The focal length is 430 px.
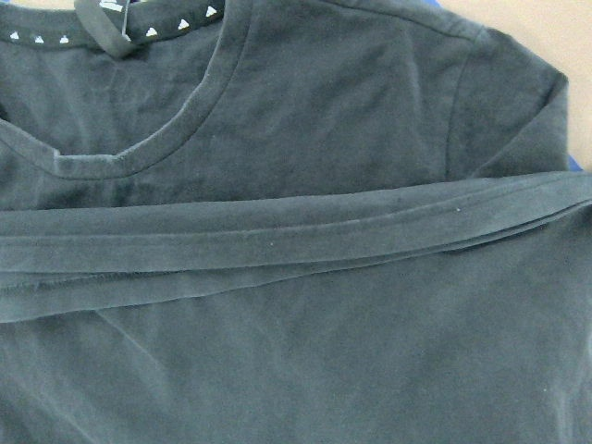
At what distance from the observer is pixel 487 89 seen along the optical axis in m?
0.23

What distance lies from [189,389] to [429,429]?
146 millimetres

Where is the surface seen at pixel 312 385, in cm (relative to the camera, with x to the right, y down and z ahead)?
(0.9, 9.9, 25.7)

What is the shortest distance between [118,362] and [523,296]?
0.813ft

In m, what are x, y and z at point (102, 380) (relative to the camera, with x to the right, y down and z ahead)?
(-0.125, 0.103, 0.274)

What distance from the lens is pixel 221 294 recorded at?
0.26 meters

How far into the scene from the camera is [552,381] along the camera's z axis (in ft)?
0.77

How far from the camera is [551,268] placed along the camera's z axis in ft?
0.77

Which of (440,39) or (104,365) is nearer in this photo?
(440,39)

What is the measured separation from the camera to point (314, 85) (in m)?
0.25

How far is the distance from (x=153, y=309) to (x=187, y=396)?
0.06 m

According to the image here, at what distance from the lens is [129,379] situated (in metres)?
0.27

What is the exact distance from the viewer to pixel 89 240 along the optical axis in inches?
10.61

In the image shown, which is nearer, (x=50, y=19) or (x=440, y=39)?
(x=440, y=39)

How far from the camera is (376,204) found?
0.791 ft

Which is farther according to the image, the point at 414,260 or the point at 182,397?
the point at 182,397

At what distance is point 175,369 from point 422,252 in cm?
16.8

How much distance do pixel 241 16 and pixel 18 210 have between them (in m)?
0.19

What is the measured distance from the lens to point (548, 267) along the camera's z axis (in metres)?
0.23

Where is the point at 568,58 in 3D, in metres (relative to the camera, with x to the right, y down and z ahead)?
(0.144, -0.086, 0.226)

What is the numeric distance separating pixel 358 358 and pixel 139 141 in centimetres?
18.8
